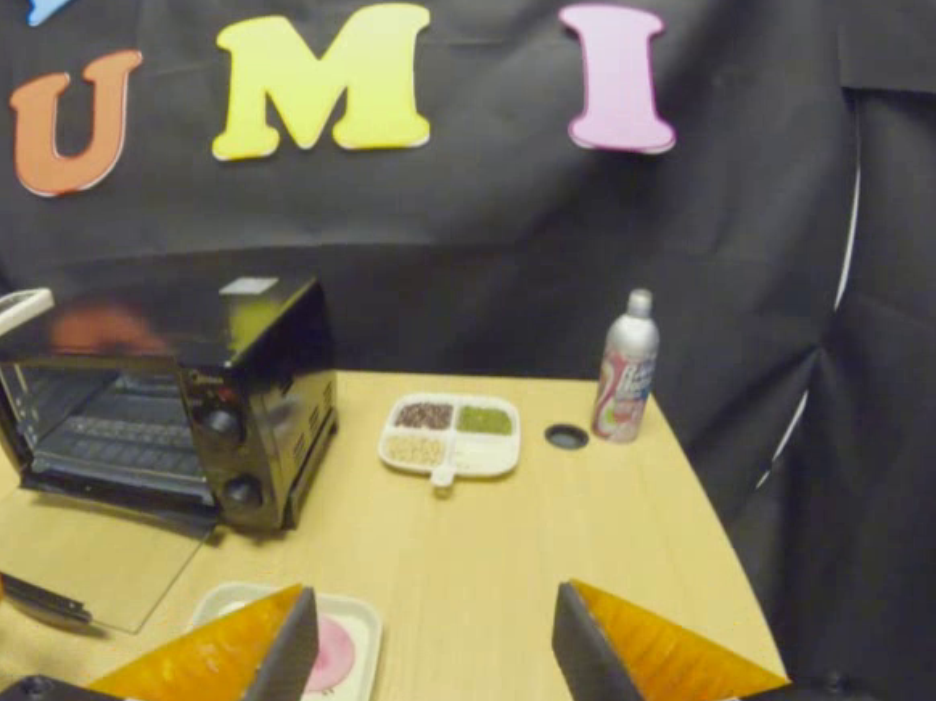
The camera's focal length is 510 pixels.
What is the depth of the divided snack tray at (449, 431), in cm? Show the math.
Physical span ≈ 16.0 cm
Edge pixels: (380, 437), (518, 443)
Apparent span = √((518 − 380)² + (443 − 437)²) = 138 px
Depth = focal length × physical span / apparent span = 510 × 16.0 / 138 = 59.1 cm
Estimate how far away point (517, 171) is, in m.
0.67
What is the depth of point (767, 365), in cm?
74.0
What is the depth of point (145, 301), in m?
0.52
